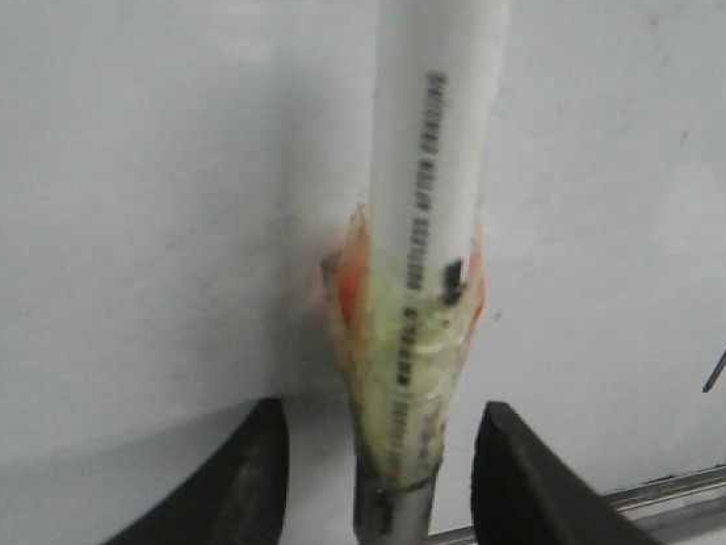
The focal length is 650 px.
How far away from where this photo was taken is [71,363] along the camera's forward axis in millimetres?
96

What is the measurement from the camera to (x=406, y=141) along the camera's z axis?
0.255 ft

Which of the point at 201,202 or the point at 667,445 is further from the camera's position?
the point at 667,445

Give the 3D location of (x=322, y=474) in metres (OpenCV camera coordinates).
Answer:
(-0.008, 0.041, 0.133)

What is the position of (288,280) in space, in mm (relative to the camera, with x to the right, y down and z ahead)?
(-12, 1, 103)

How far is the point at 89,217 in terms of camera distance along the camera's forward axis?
0.09 meters

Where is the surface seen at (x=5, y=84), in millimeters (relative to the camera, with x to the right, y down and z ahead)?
(-40, -21, 75)

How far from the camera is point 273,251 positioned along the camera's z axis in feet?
0.33

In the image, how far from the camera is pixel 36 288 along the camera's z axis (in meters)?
0.09

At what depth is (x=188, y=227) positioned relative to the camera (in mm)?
91

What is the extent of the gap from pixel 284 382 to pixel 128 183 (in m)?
0.05

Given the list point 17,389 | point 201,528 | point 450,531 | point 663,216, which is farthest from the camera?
point 450,531

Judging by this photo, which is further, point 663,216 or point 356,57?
point 663,216

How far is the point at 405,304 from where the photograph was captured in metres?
0.09

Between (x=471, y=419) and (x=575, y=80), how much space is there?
2.94 inches

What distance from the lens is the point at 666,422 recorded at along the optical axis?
0.17 meters

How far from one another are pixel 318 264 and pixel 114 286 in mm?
30

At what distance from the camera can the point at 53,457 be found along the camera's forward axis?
105 millimetres

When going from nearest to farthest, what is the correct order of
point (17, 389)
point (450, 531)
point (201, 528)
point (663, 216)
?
point (201, 528) → point (17, 389) → point (663, 216) → point (450, 531)

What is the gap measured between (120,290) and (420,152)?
47 mm

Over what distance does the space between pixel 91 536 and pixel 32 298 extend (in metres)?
0.05
